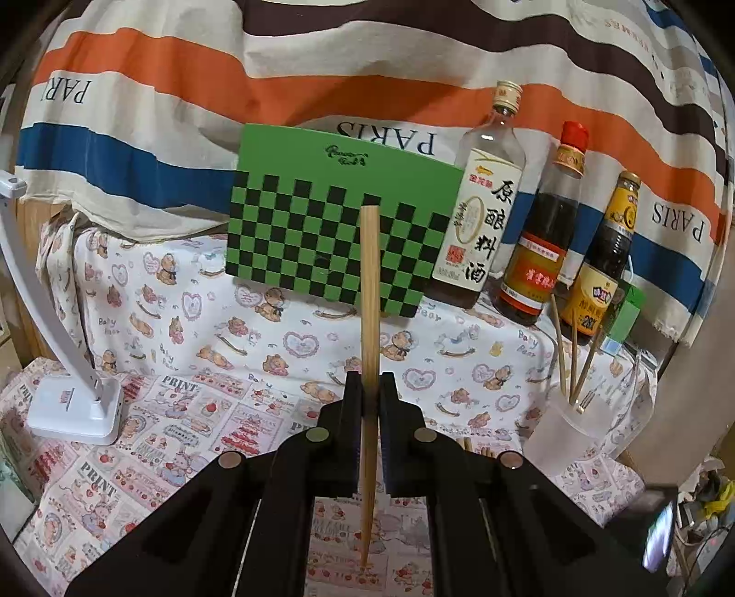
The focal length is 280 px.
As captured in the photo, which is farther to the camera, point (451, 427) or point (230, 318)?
point (451, 427)

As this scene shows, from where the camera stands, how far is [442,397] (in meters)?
0.31

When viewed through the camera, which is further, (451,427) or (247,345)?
(451,427)

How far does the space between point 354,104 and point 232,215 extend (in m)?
0.18

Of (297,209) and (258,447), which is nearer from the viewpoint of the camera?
(297,209)

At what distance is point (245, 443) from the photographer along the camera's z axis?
0.24 m

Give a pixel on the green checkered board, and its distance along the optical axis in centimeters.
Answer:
(340,230), 21.1 centimeters

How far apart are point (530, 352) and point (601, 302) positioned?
128 millimetres

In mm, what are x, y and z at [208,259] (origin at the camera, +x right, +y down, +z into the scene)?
(-159, -47, 252)

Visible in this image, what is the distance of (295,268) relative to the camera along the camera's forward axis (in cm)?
22.7

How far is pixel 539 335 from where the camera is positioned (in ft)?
0.94

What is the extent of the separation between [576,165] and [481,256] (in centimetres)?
16.9

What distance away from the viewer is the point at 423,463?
7.0 centimetres

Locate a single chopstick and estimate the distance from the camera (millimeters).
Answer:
(370, 294), 102 millimeters

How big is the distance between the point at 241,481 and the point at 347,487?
0.03 meters

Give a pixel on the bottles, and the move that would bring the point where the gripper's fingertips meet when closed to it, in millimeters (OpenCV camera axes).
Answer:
[542,239], offset (197, -109, 133)

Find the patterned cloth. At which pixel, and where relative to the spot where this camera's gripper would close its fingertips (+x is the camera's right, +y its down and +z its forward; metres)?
(193, 349), offset (-0.202, 0.016, 0.155)

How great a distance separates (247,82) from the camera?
208 mm

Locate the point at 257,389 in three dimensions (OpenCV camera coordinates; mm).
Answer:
(-127, 98, 305)

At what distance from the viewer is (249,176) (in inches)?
7.55

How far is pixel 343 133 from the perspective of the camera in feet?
0.98
